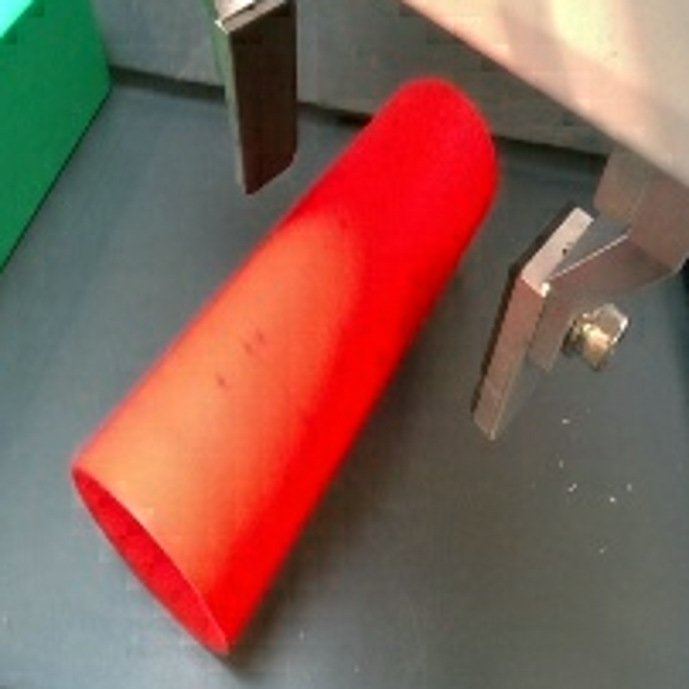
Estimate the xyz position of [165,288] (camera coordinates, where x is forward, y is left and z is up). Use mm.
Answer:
(203, 68, 16)

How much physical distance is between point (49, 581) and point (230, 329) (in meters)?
0.078

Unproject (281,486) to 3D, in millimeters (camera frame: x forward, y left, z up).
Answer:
(124, 15, -25)

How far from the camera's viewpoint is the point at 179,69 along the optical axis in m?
0.260

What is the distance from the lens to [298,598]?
14.8cm

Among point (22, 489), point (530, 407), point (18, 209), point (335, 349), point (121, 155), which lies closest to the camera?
point (335, 349)

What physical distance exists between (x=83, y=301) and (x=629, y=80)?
0.187 metres

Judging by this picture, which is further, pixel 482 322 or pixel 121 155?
pixel 121 155

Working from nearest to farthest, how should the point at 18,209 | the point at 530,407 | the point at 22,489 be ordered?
the point at 22,489
the point at 530,407
the point at 18,209

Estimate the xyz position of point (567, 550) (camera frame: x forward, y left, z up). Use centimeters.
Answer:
(16.0, -6.7, -4.7)

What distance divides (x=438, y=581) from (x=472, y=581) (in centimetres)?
1.0

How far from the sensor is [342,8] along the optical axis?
0.818 ft

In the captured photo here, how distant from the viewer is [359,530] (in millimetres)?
159

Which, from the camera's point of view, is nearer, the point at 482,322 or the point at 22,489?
the point at 22,489

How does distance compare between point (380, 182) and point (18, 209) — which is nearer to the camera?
point (380, 182)

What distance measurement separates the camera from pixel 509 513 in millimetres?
165

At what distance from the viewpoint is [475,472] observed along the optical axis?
0.171 m

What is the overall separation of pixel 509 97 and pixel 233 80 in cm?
15.5

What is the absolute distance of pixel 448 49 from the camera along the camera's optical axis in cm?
24.7

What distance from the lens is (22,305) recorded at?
0.640ft

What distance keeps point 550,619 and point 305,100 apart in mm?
196

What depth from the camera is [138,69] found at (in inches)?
10.39

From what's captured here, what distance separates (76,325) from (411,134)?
0.421ft
